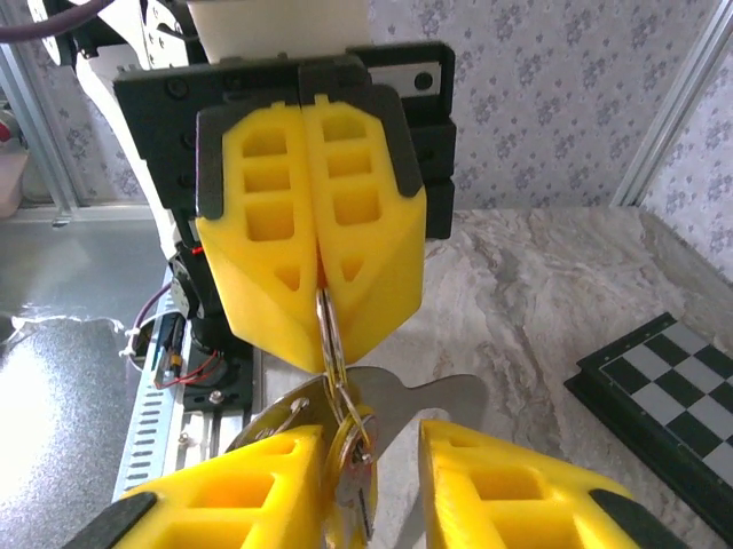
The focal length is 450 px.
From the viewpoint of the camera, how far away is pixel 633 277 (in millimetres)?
691

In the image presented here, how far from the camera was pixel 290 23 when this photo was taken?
131 millimetres

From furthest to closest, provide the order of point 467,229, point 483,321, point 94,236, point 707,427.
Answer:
1. point 467,229
2. point 94,236
3. point 483,321
4. point 707,427

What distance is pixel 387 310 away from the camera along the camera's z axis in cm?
9.8

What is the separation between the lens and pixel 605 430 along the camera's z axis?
483mm

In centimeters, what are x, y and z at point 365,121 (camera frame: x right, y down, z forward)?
(-0.1, -3.8, 11.0)

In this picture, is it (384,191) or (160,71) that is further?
(160,71)

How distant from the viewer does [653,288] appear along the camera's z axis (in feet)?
2.210

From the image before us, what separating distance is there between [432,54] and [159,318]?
1.682ft

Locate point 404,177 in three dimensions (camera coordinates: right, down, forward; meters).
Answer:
(0.008, -0.022, 0.102)

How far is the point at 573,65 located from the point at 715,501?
62.6 cm

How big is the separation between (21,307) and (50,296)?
0.105 ft

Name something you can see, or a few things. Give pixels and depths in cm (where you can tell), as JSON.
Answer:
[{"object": "keys", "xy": [355, 455], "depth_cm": 9.2}, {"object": "keyring", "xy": [329, 339]}]

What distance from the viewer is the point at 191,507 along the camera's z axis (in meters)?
0.062

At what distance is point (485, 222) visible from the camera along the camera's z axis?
0.770 metres

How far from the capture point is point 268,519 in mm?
58

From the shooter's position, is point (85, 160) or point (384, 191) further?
point (85, 160)

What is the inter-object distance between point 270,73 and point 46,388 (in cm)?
49.1
